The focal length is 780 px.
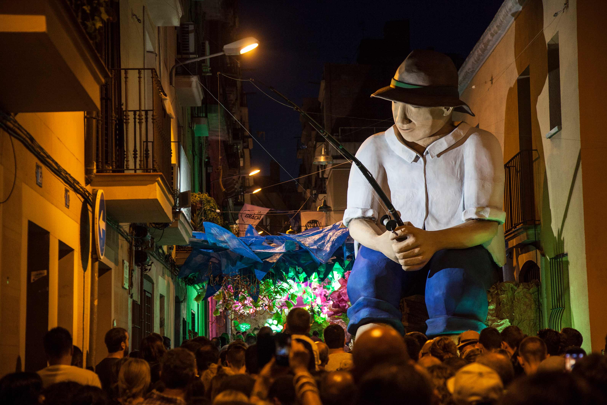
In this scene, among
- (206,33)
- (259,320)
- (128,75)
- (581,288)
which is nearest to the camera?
(581,288)

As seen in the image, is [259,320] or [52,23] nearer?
[52,23]

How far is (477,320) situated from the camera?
18.6ft

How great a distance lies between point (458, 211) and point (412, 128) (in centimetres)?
73

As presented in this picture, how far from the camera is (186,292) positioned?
22.6 meters

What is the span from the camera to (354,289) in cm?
590

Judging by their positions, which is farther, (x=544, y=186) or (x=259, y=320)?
(x=259, y=320)

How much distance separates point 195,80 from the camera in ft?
59.3

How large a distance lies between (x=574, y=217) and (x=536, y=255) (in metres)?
1.69

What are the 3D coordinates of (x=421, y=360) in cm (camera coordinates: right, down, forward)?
(63, 83, 411)

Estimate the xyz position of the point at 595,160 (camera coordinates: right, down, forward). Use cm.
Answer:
(344, -49, 914)

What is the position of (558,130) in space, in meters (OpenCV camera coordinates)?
(3.23, -0.91, 9.83)

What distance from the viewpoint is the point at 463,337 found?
5.45 meters

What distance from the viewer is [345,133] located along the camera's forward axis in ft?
107

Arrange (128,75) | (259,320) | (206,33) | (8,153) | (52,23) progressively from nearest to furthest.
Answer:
(52,23) → (8,153) → (128,75) → (259,320) → (206,33)

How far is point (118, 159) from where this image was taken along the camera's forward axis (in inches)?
408

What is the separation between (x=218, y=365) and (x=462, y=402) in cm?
266

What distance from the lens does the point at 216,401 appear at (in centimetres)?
274

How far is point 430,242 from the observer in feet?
18.2

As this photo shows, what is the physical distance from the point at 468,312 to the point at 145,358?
7.86 ft

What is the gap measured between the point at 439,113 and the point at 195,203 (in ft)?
37.9

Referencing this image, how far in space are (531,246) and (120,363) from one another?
7817 millimetres

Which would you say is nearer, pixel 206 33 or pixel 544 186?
pixel 544 186
